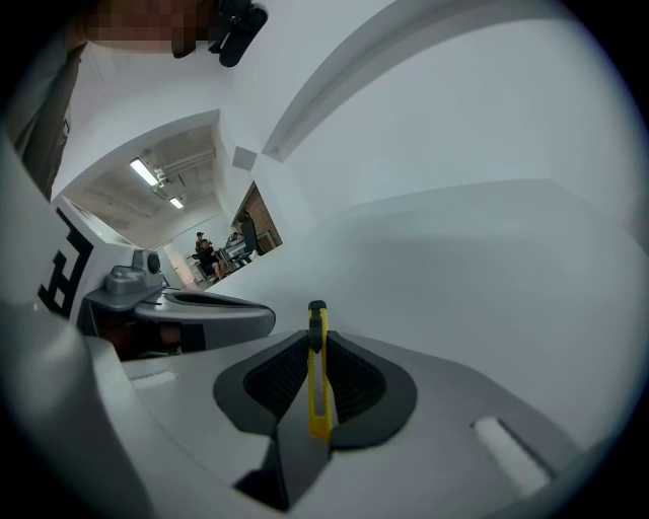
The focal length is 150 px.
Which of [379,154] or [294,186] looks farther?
[294,186]

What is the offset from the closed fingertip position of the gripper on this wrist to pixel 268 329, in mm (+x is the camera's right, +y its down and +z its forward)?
(-39, 8, 13)

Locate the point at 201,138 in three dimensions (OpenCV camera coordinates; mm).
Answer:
(-2413, -2394, 2090)

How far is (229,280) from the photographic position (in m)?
0.555

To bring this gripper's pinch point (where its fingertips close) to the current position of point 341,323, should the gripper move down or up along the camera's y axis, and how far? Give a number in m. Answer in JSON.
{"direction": "down", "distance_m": 0.023}

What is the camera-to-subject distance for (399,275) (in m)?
0.200

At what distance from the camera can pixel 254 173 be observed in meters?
1.402

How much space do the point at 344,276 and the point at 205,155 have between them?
389.6 centimetres

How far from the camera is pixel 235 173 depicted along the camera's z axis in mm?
2125

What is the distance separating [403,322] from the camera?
0.441 feet

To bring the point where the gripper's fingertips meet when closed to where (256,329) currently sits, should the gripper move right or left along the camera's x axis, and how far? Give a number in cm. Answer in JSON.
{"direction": "left", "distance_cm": 4.6}

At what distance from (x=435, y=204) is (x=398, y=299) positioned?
399mm

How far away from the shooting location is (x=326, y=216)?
1241 mm

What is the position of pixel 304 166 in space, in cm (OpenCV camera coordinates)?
(-14.1, -72.1, 109.4)

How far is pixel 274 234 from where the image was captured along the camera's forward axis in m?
2.530

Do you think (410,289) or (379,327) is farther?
(410,289)

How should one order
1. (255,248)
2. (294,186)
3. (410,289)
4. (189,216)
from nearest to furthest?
(410,289)
(294,186)
(255,248)
(189,216)

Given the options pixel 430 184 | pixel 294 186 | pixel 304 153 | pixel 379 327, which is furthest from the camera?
pixel 294 186

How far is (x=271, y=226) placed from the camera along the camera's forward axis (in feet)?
7.999

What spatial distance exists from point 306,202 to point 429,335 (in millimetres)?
1379

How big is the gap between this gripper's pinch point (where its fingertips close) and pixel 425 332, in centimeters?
9.9

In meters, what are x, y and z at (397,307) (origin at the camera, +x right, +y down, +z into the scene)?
(0.081, 0.054, 0.155)

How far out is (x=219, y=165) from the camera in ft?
8.729

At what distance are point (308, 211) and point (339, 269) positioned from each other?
1210 millimetres

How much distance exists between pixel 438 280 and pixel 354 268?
140mm

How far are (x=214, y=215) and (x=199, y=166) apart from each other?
1878mm

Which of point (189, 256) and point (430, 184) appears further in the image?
point (189, 256)
